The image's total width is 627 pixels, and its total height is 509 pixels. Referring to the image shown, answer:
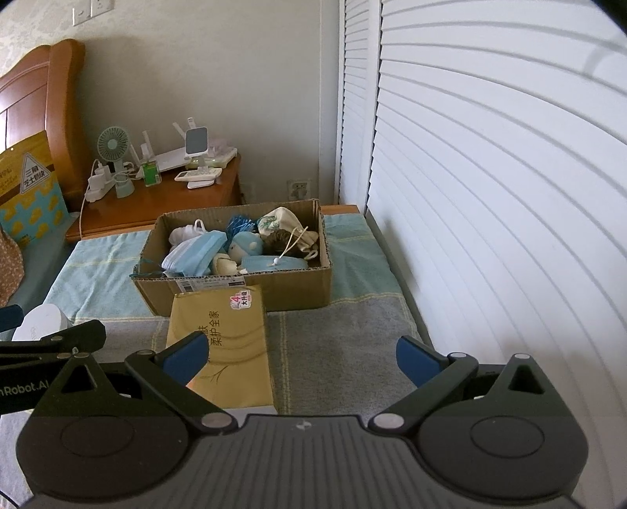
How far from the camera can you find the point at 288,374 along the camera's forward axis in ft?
0.920

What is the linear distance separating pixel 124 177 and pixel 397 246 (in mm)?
772

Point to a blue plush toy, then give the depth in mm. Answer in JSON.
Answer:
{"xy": [245, 247], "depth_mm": 360}

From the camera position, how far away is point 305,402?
258 mm

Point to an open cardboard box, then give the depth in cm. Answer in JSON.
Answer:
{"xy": [282, 288], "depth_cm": 31.0}

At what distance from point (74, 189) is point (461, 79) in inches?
40.43

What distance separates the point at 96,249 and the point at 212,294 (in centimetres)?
34.8

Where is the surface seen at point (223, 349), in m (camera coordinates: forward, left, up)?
(0.236, 0.068, -0.069)

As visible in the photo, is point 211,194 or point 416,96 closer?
point 416,96

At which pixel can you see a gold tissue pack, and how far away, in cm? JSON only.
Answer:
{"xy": [223, 337], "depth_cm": 24.5}

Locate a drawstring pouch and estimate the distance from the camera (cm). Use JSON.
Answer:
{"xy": [284, 227], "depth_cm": 36.9}

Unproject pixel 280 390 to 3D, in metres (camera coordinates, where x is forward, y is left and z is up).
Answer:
(0.268, 0.022, -0.119)

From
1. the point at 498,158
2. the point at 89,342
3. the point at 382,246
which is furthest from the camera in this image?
the point at 382,246

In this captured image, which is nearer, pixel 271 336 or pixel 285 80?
pixel 271 336

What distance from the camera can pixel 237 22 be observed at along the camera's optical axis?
2.105 ft

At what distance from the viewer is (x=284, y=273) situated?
0.969 feet

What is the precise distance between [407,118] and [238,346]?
0.330 metres

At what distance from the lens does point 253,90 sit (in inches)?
31.71

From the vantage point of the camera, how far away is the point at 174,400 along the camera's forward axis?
0.062 m

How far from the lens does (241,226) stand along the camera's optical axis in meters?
0.401

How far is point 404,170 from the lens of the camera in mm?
358
